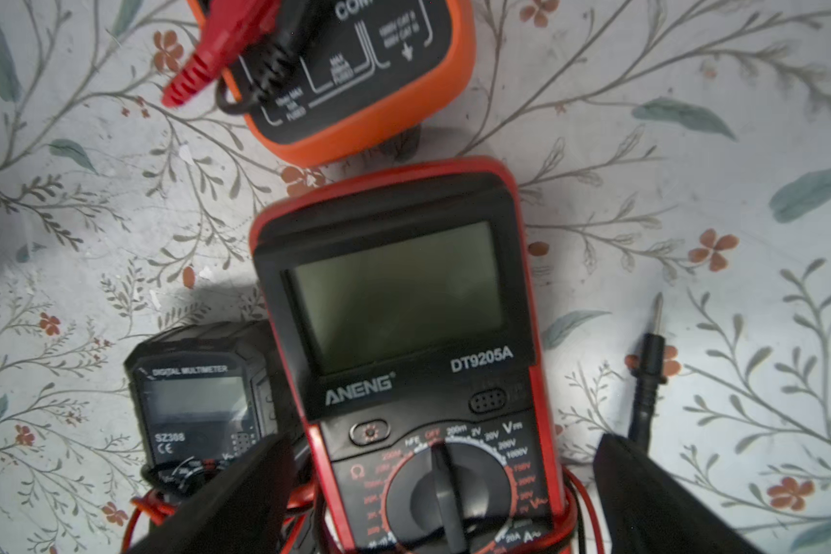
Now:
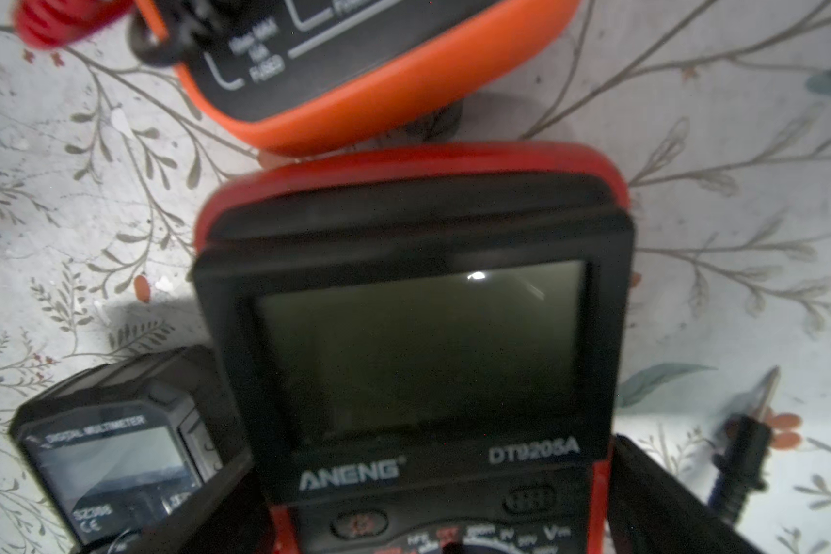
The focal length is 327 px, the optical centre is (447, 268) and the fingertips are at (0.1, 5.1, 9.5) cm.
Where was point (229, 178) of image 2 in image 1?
[261, 191]
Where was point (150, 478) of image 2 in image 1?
[221, 416]
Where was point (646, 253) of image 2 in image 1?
[550, 228]
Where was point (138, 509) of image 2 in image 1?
[206, 441]
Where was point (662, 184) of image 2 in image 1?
[553, 180]
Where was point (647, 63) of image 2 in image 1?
[533, 104]
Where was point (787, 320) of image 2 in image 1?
[651, 272]
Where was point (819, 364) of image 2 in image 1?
[680, 304]
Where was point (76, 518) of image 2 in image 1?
[156, 440]
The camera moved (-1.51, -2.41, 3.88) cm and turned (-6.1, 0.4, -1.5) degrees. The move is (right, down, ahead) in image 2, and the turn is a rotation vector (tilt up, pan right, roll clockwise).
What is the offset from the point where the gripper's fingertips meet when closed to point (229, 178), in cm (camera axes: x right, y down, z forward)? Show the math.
In image 1: (261, 191)
Lens distortion: small
With the camera's turn undone = (261, 191) rotated by (6.1, -0.4, 1.5) degrees = (254, 148)
Disparity in y = 148 − 178 = -30 px
Pixels from centre = 148 − 268 = -120 px
Depth = (focal length × move down − pixels from centre × move ahead) ÷ disparity = (327 × (-2.41) − (-120) × 3.88) ÷ (-30) = (-788.07 − (-465.6)) ÷ (-30) = -322.47 ÷ (-30) = 10.7 cm
Right of the camera ≈ -7.2 cm
Down from the camera ≈ -2.7 cm
Offset = (right, down, depth) − fingertips = (-7.2, -2.7, 10.7) − (0.1, 5.1, 9.5) = (-7.3, -7.8, 1.2) cm
Would the fingertips close on that exact spot? no
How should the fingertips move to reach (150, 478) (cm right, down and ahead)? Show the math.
In image 1: (221, 416)
Lens distortion: small
With the camera's turn undone = (221, 416) rotated by (6.1, -0.4, 1.5) degrees = (224, 371)
Disparity in y = 371 − 478 = -107 px
Pixels from centre = 371 − 268 = 103 px
Depth = (focal length × move down − pixels from centre × move ahead) ÷ disparity = (327 × (-2.41) − 103 × 3.88) ÷ (-107) = (-788.07 − 399.64) ÷ (-107) = -1187.71 ÷ (-107) = 11.1 cm
Right of the camera ≈ -10.1 cm
Down from the camera ≈ 6.7 cm
Offset = (right, down, depth) − fingertips = (-10.1, 6.7, 11.1) − (0.1, 5.1, 9.5) = (-10.2, 1.6, 1.6) cm
Would the fingertips close on that exact spot? no
